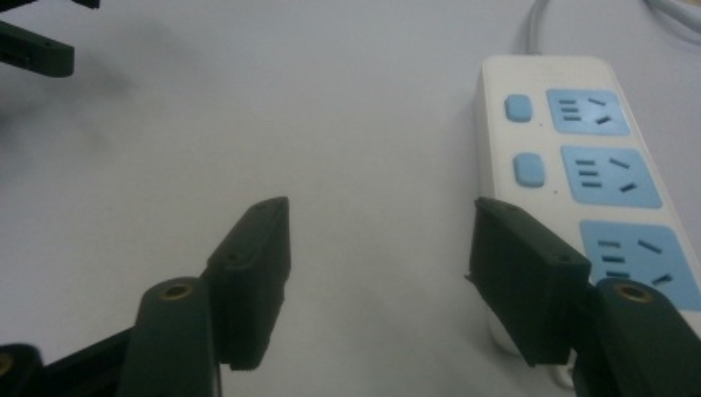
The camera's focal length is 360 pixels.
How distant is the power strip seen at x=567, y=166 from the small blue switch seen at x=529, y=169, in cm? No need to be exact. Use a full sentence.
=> distance from the small blue switch seen at x=529, y=169 to the power strip seen at x=567, y=166 is roughly 2 cm
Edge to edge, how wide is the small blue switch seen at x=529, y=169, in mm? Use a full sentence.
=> Edge to edge, the small blue switch seen at x=529, y=169 spans 12 mm.
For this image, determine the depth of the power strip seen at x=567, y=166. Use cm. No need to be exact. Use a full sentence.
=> The distance from the camera to the power strip seen at x=567, y=166 is 16 cm.
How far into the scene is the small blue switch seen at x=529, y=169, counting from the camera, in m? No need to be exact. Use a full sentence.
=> From the lens, the small blue switch seen at x=529, y=169 is about 0.16 m away.
